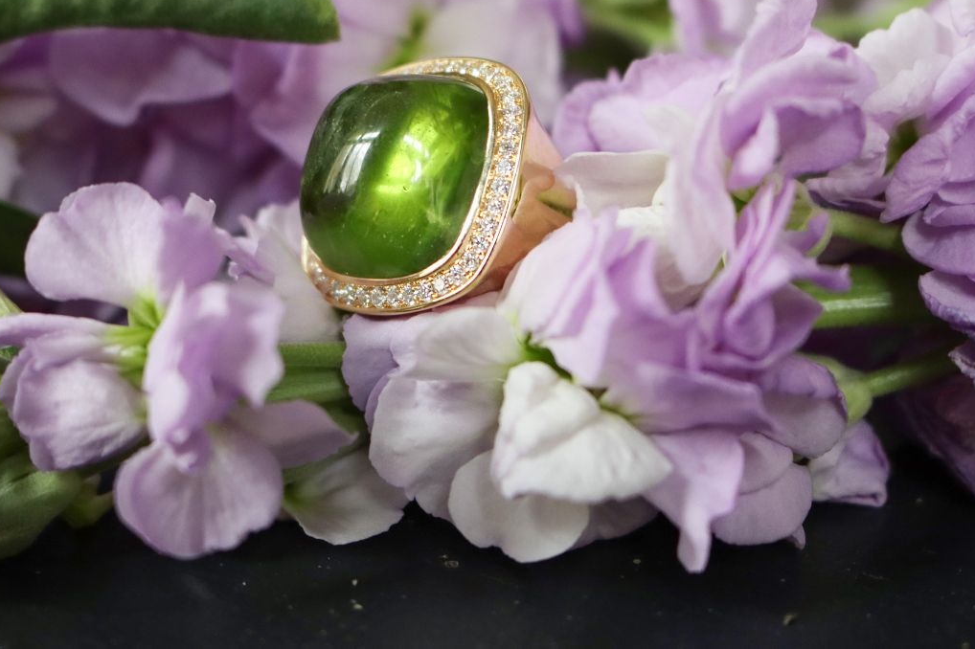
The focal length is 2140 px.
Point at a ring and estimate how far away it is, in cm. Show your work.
Position in the image: (426, 186)
Endpoints: (311, 279), (528, 105)
Apparent size = √((528 − 311)² + (279 − 105)²) = 278 px
Physical size ≈ 2.2 cm
Depth = focal length × physical size / apparent size = 2140 × 2.2 / 278 = 16.9 cm
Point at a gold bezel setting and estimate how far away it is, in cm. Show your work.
Position in the image: (481, 212)
Endpoints: (387, 311), (521, 78)
Apparent size = √((521 − 387)² + (311 − 78)²) = 269 px
Physical size ≈ 2.1 cm
Depth = focal length × physical size / apparent size = 2140 × 2.1 / 269 = 16.7 cm
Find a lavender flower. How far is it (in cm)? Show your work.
Position in the image: (607, 396)
Endpoints: (374, 420), (828, 376)
Apparent size = √((828 − 374)² + (420 − 376)²) = 456 px
Physical size ≈ 3.3 cm
Depth = focal length × physical size / apparent size = 2140 × 3.3 / 456 = 15.5 cm
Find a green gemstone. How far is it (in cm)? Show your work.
Position in the image: (394, 175)
Endpoints: (332, 269), (453, 78)
Apparent size = √((453 − 332)² + (269 − 78)²) = 226 px
Physical size ≈ 1.8 cm
Depth = focal length × physical size / apparent size = 2140 × 1.8 / 226 = 17.0 cm
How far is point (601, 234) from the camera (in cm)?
15.3
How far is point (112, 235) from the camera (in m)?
0.16
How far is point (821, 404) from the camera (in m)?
0.16
